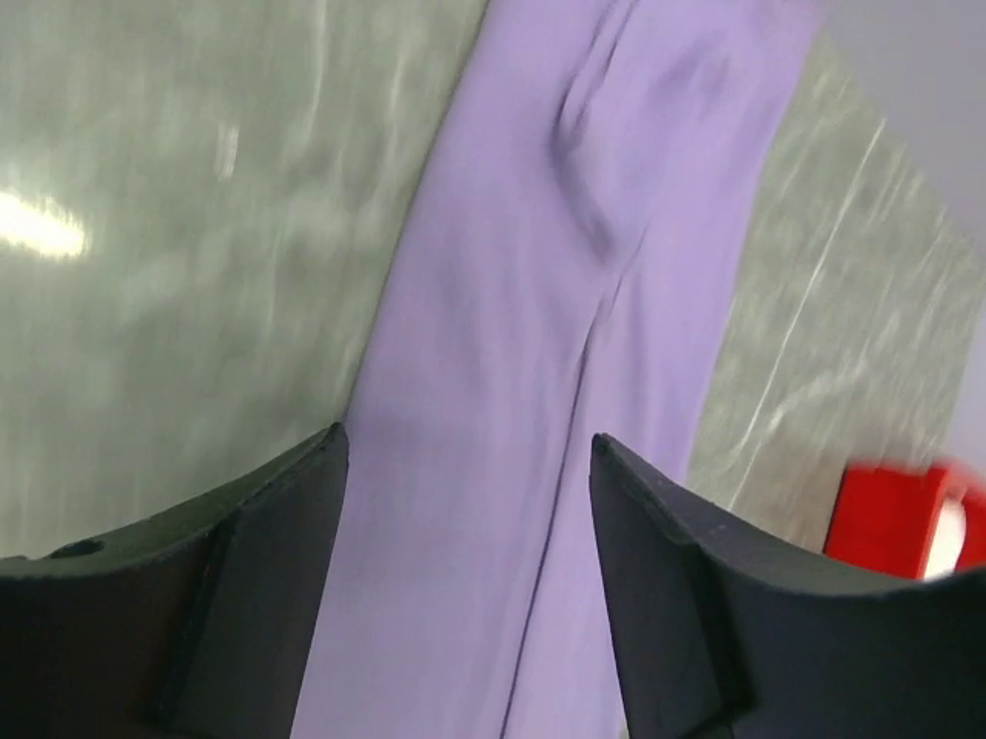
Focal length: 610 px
The cloth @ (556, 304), relative to the gripper: left side or right side? Answer: Right.
If the gripper moves 30 cm in the direction it points, is it still short of the cloth, or not? (yes/no) Answer: No.
